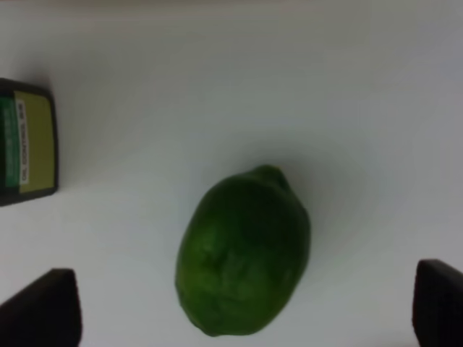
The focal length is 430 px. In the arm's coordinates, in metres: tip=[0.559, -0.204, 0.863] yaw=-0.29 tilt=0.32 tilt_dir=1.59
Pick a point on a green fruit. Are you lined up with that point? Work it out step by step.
Green fruit: at (243, 251)
Spot straight below the gripper: (257, 226)
Error right in the image ≈ -0.006 m
Error up in the image ≈ -0.011 m
Image right, in the arm's axes = (cos(yaw), sin(yaw)) = (cos(-0.29), sin(-0.29)) = (0.958, -0.286)
Image up, in the arm's axes = (-sin(yaw), cos(yaw)) = (0.286, 0.958)
Move = error right × image right + error up × image up = -0.006 × (0.958, -0.286) + (-0.011) × (0.286, 0.958) = (-0.009, -0.009) m
Goal = tip + move = (0.559, -0.204) + (-0.009, -0.009) = (0.550, -0.213) m
Length of the move = √((-0.009)² + (-0.009)²) = 0.013 m
Lined up (within 0.02 m)? 0.013 < 0.02, so yes
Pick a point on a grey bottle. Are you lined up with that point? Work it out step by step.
Grey bottle: at (24, 142)
Spot straight below the gripper: (257, 226)
Error right in the image ≈ -0.122 m
Error up in the image ≈ 0.039 m
Image right, in the arm's axes = (cos(yaw), sin(yaw)) = (cos(-0.29), sin(-0.29)) = (0.958, -0.286)
Image up, in the arm's axes = (-sin(yaw), cos(yaw)) = (0.286, 0.958)
Move = error right × image right + error up × image up = -0.122 × (0.958, -0.286) + 0.039 × (0.286, 0.958) = (-0.106, 0.072) m
Goal = tip + move = (0.559, -0.204) + (-0.106, 0.072) = (0.453, -0.132) m
Length of the move = √((-0.106)² + 0.072²) = 0.128 m
Lined up (within 0.02 m)? 0.128 ≥ 0.02, so no
